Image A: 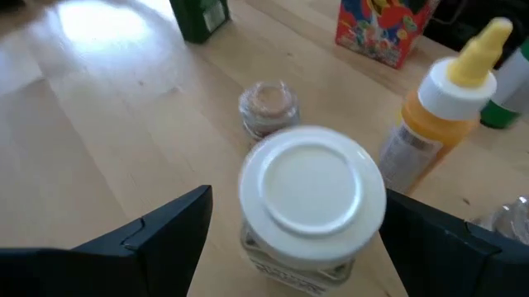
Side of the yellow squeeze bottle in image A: right.
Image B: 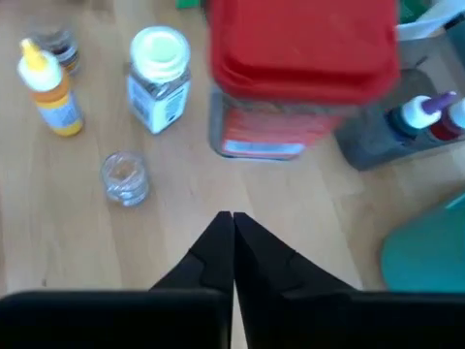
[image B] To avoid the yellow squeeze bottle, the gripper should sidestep right.
